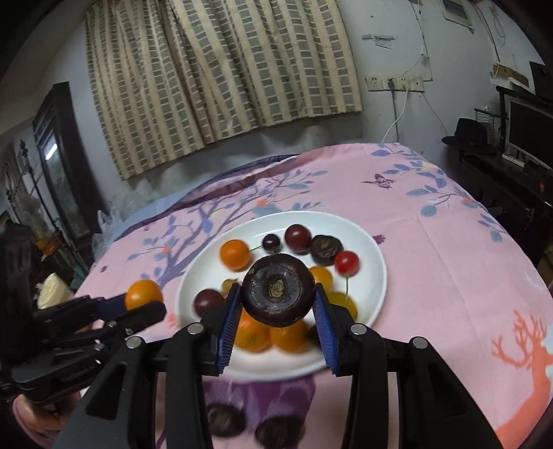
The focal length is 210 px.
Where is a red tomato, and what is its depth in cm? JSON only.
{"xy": [346, 262], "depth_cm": 23.5}
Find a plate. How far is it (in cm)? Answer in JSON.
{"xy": [206, 271], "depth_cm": 29.9}
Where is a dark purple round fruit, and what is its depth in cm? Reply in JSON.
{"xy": [208, 298], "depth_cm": 22.1}
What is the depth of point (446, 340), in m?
0.139
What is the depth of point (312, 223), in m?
0.320
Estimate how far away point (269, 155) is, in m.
1.055
